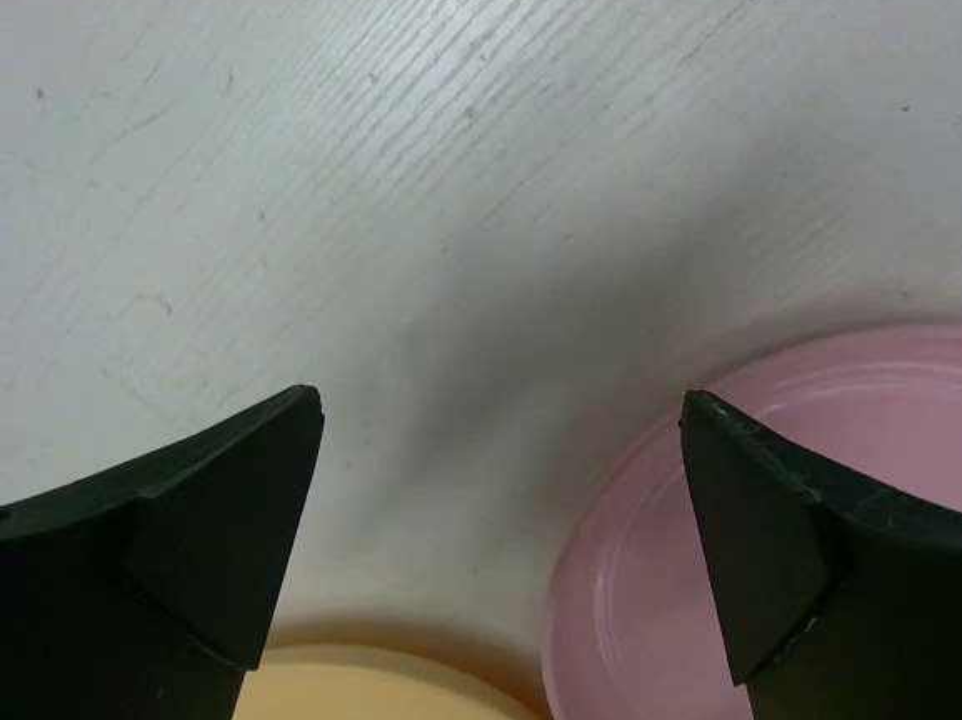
The gap from the gripper tips to the yellow plate near <327, 684> is around 0.149 metres.
The TCP must translate sideways to align with the pink plate near <951, 412>, by 0.130 metres to the right.
Only counting the approach direction, the pink plate near <951, 412> is forward of the fingertip plane by 0.020 metres.
